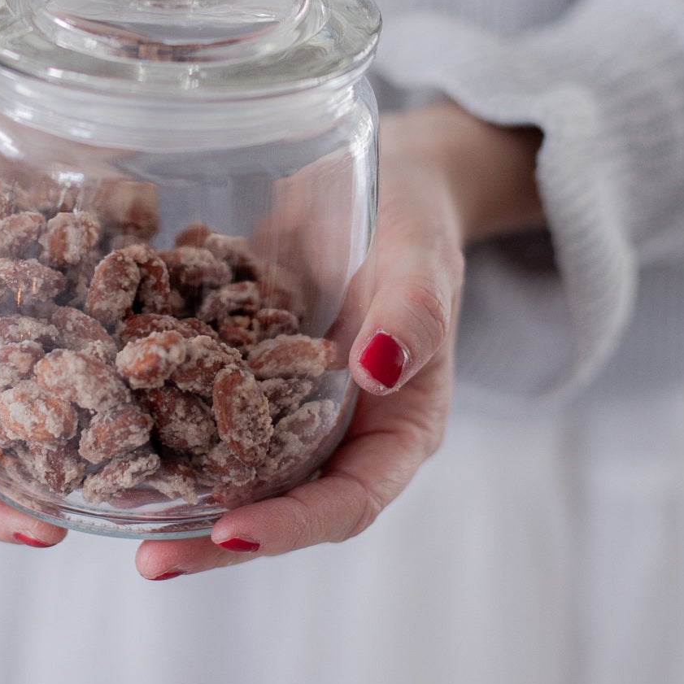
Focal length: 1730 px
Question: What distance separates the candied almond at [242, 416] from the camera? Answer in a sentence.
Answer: The picture puts the candied almond at [242, 416] at a depth of 0.395 m.

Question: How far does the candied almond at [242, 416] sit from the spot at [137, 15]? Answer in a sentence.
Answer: A straight line from the spot at [137, 15] to the candied almond at [242, 416] would be 0.095 m long.

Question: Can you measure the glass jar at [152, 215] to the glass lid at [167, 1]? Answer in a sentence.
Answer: In the real scene, the glass jar at [152, 215] and the glass lid at [167, 1] are separated by 0.052 m, point to point.

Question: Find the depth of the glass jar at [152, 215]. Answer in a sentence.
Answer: The estimated depth of the glass jar at [152, 215] from the camera is 0.415 m.

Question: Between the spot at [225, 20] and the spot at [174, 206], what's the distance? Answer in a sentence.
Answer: A straight line from the spot at [225, 20] to the spot at [174, 206] would be 0.048 m long.

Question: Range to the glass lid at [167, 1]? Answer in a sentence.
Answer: In camera coordinates, the glass lid at [167, 1] has a depth of 0.402 m.

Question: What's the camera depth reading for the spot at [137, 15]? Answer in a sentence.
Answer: Along the camera's viewing axis, the spot at [137, 15] is 0.396 m out.

